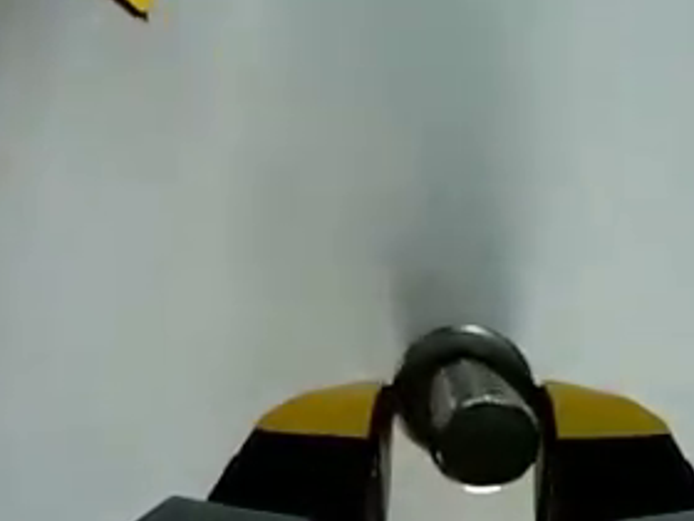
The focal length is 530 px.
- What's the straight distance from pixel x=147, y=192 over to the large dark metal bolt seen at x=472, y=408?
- Best guess: 0.129m.
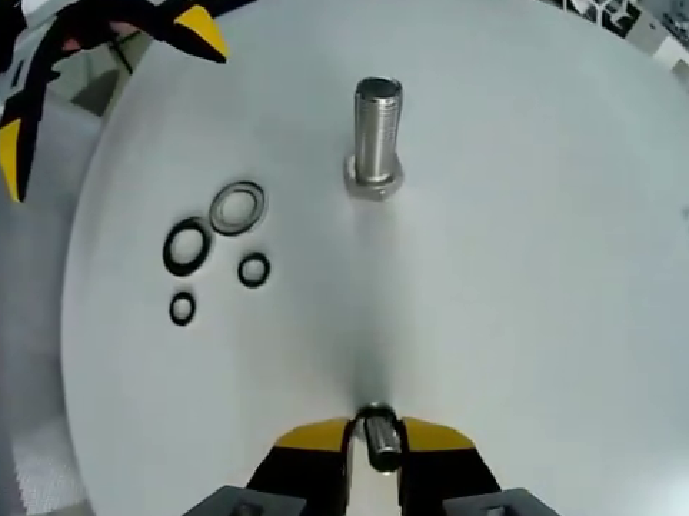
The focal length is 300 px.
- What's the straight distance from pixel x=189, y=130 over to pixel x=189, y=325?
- Best guess: 0.145m.
